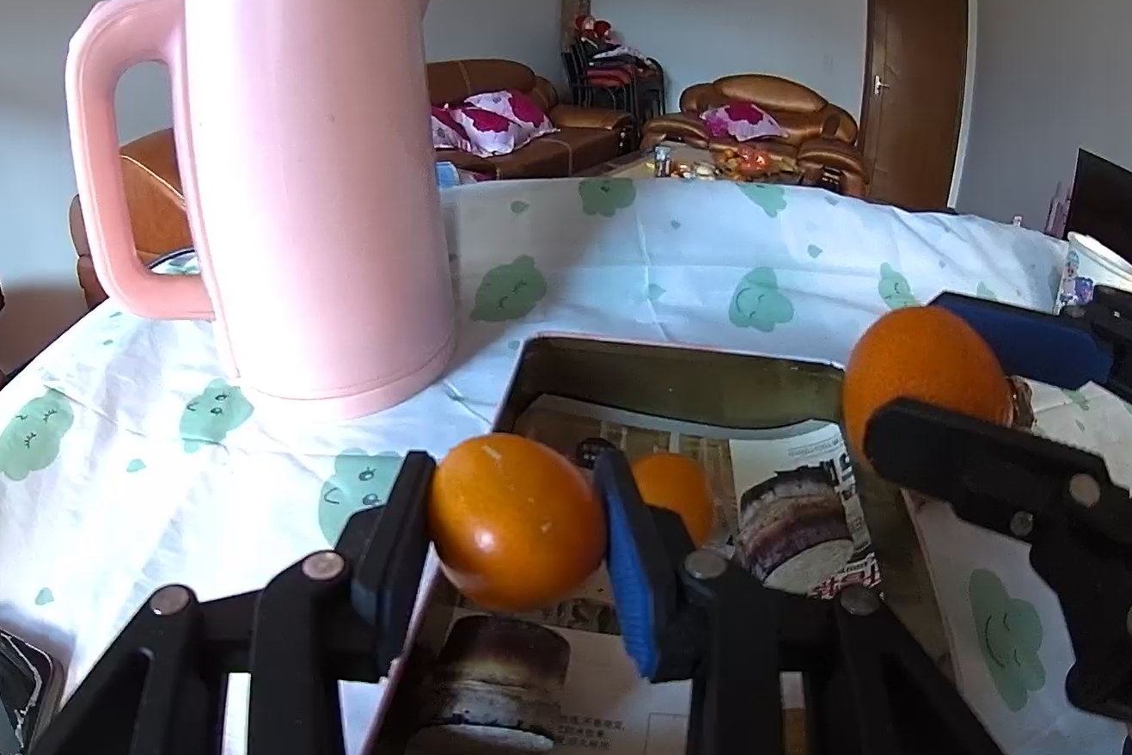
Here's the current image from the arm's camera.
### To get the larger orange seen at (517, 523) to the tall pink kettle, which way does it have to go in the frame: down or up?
Up

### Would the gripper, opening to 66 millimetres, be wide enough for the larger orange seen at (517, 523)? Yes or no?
Yes

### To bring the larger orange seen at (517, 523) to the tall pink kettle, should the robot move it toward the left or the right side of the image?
Left

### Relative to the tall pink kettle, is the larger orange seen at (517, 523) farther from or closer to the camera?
Closer

